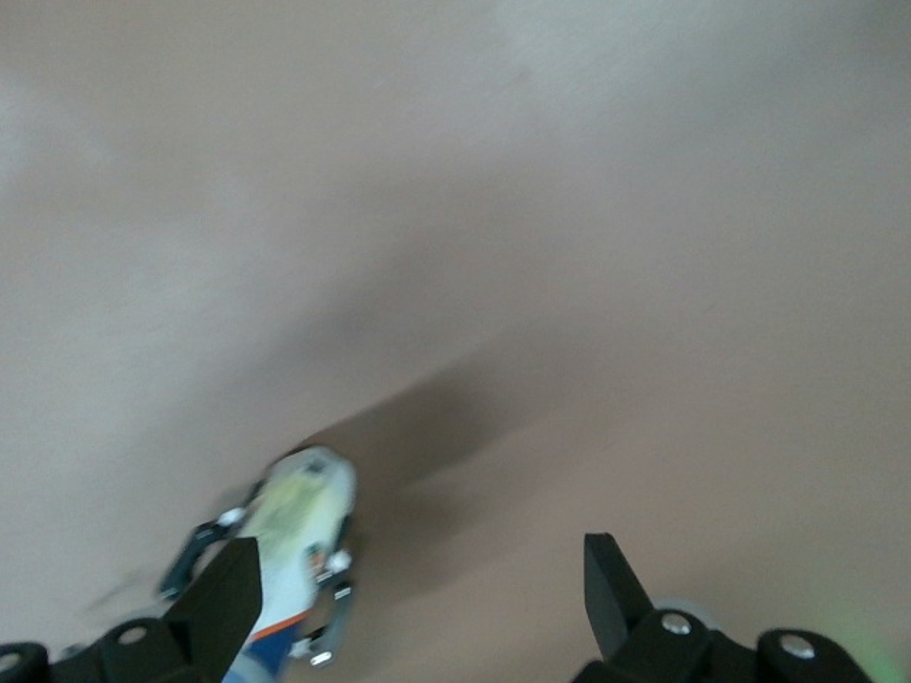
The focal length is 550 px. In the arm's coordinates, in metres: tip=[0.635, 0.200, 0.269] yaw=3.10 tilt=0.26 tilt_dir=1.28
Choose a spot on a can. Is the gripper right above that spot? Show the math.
Can: pixel (295, 549)
Going straight down, the gripper lands at: (464, 293)
Offset right in the picture ≈ -0.107 m
Offset up in the picture ≈ -0.143 m
Picture right, in the arm's axes = (cos(yaw), sin(yaw)) = (cos(3.10), sin(3.10)) = (-0.999, 0.042)
Picture up, in the arm's axes = (-sin(yaw), cos(yaw)) = (-0.042, -0.999)
Move = offset right × picture right + offset up × picture up = -0.107 × (-0.999, 0.042) + (-0.143) × (-0.042, -0.999) = (0.113, 0.138) m
Target = tip + move = (0.635, 0.200) + (0.113, 0.138) = (0.748, 0.338) m
Distance to move = √(0.113² + 0.138²) = 0.178 m
Lined up (within 0.02 m)? 0.178 ≥ 0.02, so no
